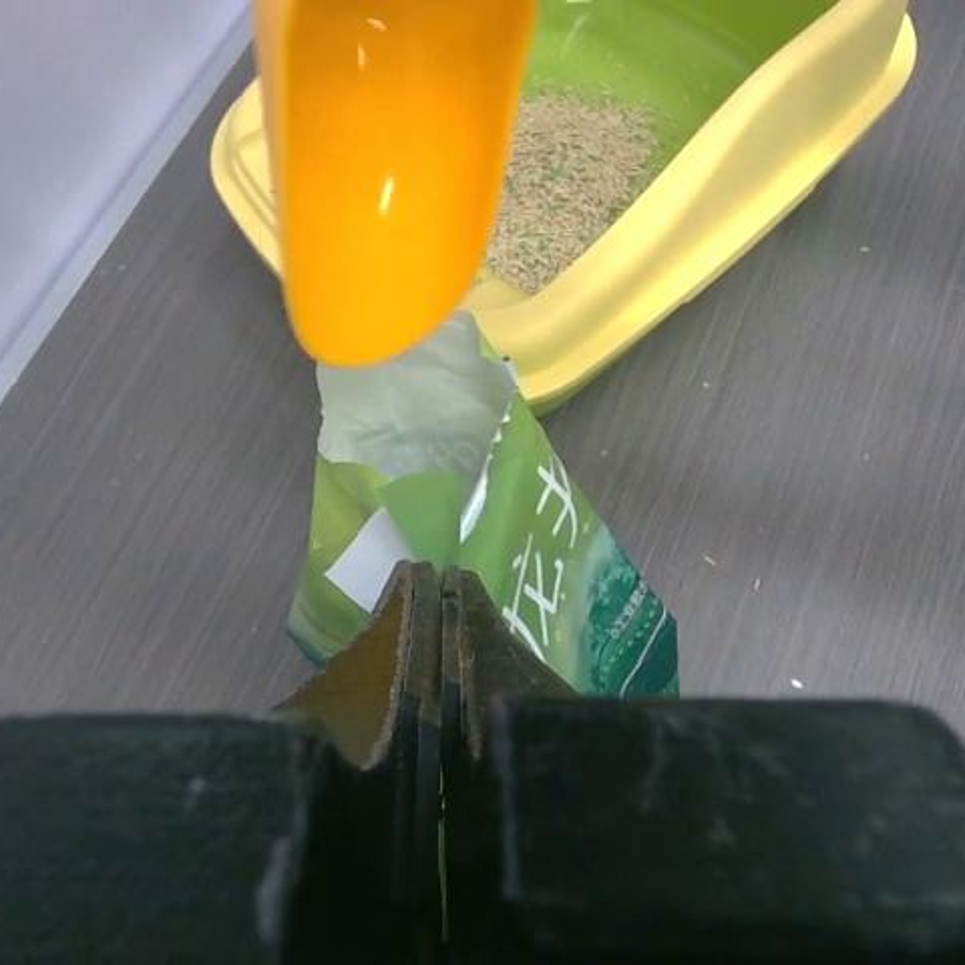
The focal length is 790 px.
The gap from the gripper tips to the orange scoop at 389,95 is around eleven centimetres.
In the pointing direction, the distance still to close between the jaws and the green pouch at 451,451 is seven centimetres.
